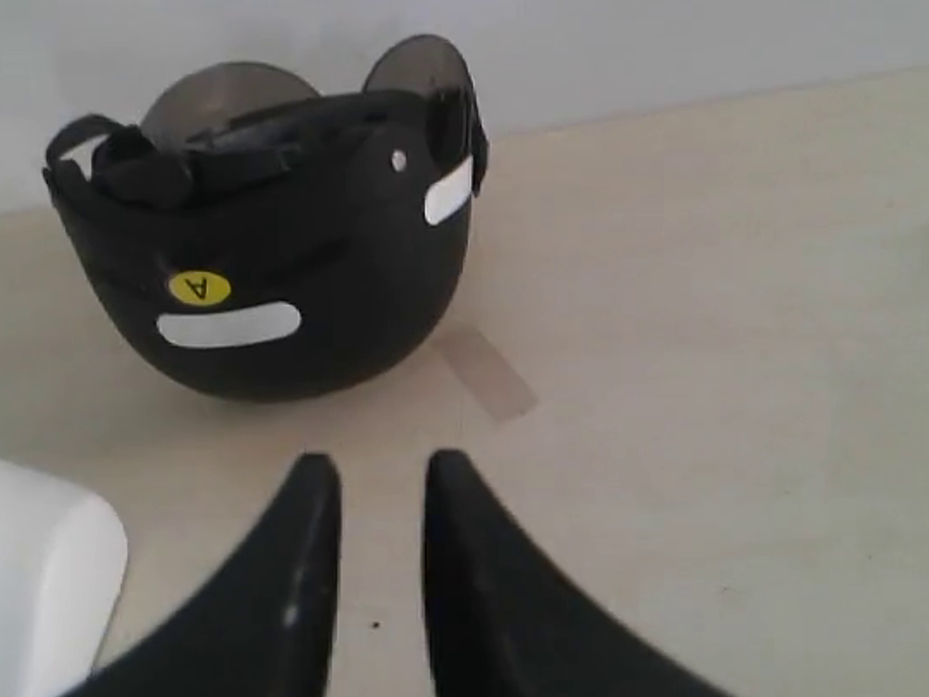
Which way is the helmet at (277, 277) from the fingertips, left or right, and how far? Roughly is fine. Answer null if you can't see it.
Close to 43 mm left.
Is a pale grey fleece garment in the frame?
No
